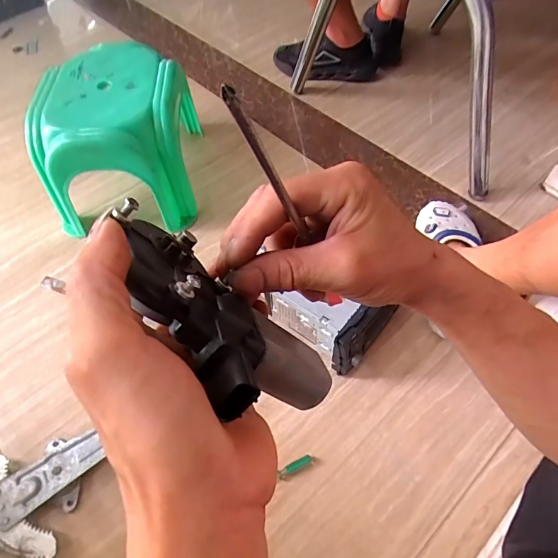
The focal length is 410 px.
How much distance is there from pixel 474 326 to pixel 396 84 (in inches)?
39.39

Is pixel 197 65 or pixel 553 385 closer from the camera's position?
pixel 553 385

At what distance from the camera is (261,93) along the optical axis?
101.5 centimetres

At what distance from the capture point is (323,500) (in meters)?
0.58

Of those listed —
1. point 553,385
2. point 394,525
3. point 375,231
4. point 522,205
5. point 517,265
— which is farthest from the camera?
point 522,205

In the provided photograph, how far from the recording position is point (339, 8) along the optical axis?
2.648 ft

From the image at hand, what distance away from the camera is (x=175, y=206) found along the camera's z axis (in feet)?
2.69

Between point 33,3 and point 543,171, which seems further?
point 33,3

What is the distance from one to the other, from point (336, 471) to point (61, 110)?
741 mm

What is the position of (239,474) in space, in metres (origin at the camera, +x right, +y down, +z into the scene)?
(-0.015, 0.074, 0.157)

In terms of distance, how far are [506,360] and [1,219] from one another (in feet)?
3.12

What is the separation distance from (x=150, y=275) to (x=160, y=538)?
0.10 m

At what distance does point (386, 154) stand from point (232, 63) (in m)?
0.48

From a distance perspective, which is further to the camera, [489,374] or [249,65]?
[249,65]

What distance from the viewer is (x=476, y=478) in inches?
23.53

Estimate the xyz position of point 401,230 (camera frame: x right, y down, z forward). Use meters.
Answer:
(0.069, -0.028, 0.235)

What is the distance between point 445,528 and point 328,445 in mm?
186

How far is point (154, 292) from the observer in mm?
185

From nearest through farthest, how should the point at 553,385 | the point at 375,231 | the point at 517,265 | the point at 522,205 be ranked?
the point at 375,231 < the point at 553,385 < the point at 517,265 < the point at 522,205

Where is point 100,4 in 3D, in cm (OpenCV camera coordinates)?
(-56.2, -86.5, 130.5)

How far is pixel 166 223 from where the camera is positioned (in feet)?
2.72

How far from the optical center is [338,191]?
0.22 metres

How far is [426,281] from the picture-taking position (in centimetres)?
24.6
